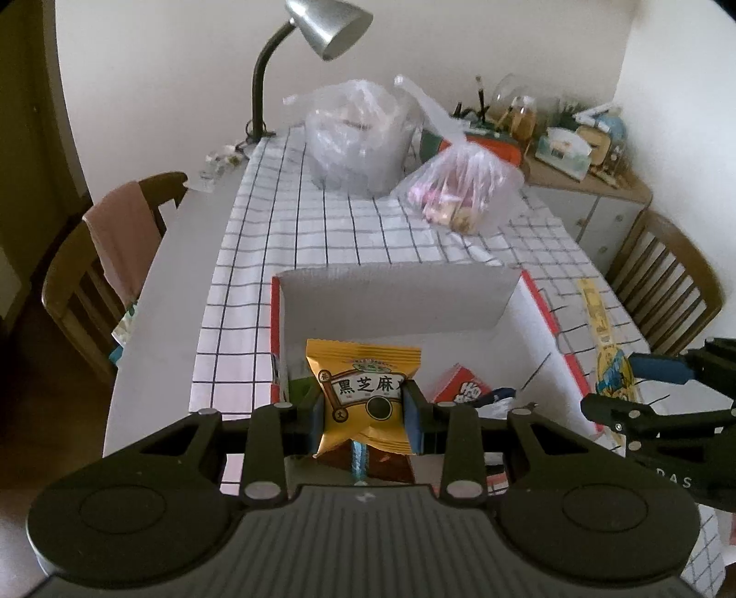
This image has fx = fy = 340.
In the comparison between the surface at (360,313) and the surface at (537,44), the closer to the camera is the surface at (360,313).
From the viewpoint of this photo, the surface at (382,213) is 60.9 centimeters away.
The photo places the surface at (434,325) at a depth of 42.4 centimeters.
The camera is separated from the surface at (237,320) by 42.3 centimeters.
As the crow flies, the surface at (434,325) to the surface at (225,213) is 43.0 centimeters.
